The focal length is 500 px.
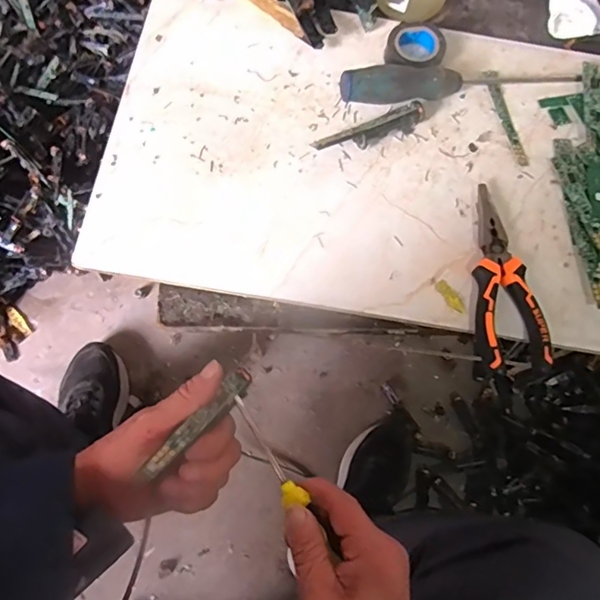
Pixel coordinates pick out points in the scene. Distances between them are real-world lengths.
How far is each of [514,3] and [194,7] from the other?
0.309 meters

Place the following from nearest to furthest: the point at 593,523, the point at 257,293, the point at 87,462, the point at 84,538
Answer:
1. the point at 84,538
2. the point at 87,462
3. the point at 257,293
4. the point at 593,523

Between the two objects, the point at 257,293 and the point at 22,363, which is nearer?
the point at 257,293

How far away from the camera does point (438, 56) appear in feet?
1.449

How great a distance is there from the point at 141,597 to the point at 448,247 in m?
0.623

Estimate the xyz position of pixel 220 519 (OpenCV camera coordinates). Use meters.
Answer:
(-0.117, 0.325, 0.724)

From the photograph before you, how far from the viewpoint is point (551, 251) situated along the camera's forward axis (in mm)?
417

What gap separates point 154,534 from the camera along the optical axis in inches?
27.99

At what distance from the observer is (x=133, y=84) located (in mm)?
418

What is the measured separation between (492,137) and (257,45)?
0.222 meters

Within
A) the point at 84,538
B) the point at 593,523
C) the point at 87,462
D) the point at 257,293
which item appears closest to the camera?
the point at 84,538

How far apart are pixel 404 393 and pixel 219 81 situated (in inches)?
22.13

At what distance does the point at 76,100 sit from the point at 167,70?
50.6cm

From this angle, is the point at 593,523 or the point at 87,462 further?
the point at 593,523

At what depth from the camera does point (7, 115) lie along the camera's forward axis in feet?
2.550

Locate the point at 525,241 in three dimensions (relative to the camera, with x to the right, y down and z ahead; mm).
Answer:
(188, -49, 419)

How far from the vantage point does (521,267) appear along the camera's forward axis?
39.5 cm

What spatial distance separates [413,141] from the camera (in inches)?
17.12

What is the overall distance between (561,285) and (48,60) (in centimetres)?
86.3

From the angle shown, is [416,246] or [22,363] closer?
[416,246]

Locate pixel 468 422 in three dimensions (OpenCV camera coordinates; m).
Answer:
(0.271, 0.197, 0.796)

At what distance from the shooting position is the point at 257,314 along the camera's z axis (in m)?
0.388

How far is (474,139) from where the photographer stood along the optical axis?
441mm
